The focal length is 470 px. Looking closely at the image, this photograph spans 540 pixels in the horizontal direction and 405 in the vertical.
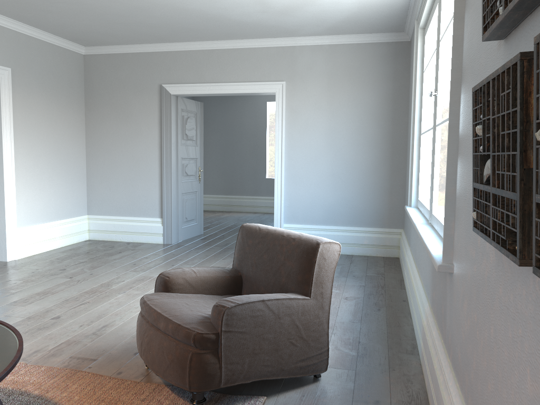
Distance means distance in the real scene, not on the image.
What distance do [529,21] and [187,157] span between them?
6.08 meters

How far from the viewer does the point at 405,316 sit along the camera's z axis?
144 inches

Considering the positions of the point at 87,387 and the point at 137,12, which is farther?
the point at 137,12

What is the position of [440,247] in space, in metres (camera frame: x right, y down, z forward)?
(0.89, 0.25, 2.45)

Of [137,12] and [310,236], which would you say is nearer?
[310,236]

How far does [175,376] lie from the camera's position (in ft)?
7.19

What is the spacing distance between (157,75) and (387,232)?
3.73m

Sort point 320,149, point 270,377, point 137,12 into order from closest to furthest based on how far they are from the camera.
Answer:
point 270,377, point 137,12, point 320,149

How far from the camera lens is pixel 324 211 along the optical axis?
606 cm

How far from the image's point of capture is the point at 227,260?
5.56m

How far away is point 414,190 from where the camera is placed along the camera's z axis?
174 inches

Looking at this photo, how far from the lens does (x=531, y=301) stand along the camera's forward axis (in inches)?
39.8

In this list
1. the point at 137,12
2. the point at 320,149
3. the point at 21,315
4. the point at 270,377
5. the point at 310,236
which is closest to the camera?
the point at 270,377

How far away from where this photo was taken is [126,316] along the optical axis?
141 inches

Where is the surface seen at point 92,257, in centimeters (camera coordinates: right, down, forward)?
(-215, 70, 567)

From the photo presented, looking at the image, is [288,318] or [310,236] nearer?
[288,318]

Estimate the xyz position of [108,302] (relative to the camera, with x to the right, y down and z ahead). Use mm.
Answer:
(-1355, 866, 3934)

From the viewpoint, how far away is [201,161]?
732 cm

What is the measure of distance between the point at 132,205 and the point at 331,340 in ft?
14.2

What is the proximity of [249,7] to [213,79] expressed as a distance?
64.7 inches

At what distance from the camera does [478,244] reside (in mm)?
1555

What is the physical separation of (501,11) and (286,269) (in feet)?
5.79

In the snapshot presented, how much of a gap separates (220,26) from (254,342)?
4201mm
